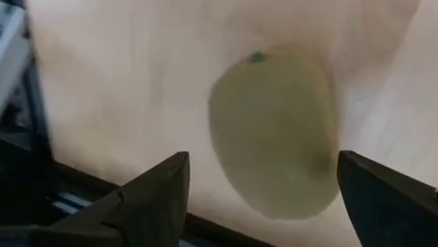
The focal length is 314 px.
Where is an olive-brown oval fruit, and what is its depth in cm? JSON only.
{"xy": [275, 131], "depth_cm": 11.7}
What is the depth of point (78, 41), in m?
0.169
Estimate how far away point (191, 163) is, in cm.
18.5
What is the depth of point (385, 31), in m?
0.119
